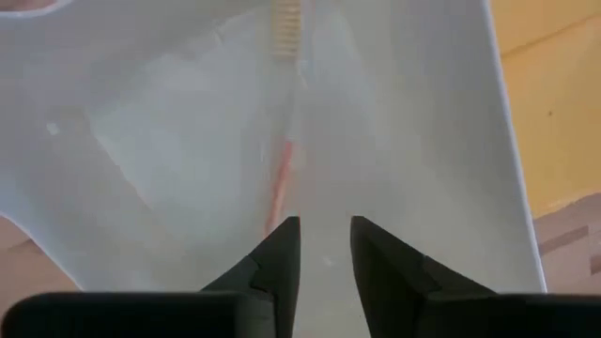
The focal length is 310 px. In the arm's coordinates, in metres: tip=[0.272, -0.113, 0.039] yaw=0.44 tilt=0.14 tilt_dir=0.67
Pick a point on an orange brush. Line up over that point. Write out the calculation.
Orange brush: at (280, 183)
Going straight down, the gripper lands at: (308, 176)
Gap right in the picture ≈ -0.015 m
Gap up in the picture ≈ -0.003 m
Picture right, in the arm's axes = (cos(yaw), sin(yaw)) = (cos(0.44), sin(0.44)) = (0.905, 0.426)
Picture up, in the arm's axes = (-sin(yaw), cos(yaw)) = (-0.426, 0.905)
Move = gap right * picture right + gap up * picture up = -0.015 * (0.905, 0.426) + (-0.003) * (-0.426, 0.905) = (-0.012, -0.009) m
New position = tip + move = (0.272, -0.113) + (-0.012, -0.009) = (0.260, -0.122) m
Distance to move = sqrt((-0.012)^2 + (-0.009)^2) = 0.015 m
Already lined up (within 0.02 m)? 0.015 < 0.02, so yes
